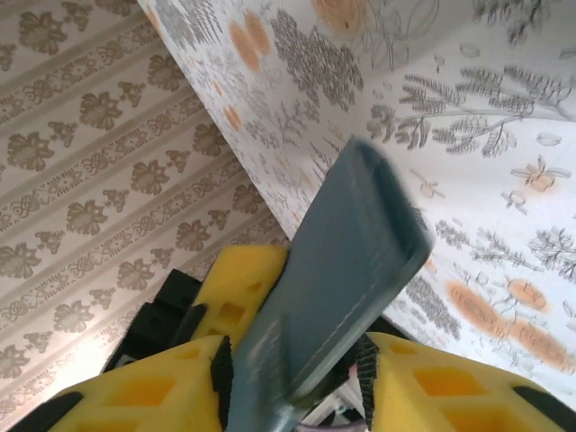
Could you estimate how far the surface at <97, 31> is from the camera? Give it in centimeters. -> I'd estimate 59 centimeters.
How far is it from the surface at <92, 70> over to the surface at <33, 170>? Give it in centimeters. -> roughly 20 centimeters
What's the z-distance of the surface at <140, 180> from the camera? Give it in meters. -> 0.65 meters from the camera.
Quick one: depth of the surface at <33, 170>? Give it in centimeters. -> 60 centimeters.
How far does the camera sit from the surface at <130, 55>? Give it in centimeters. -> 61 centimeters from the camera.
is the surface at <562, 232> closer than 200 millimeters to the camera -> yes
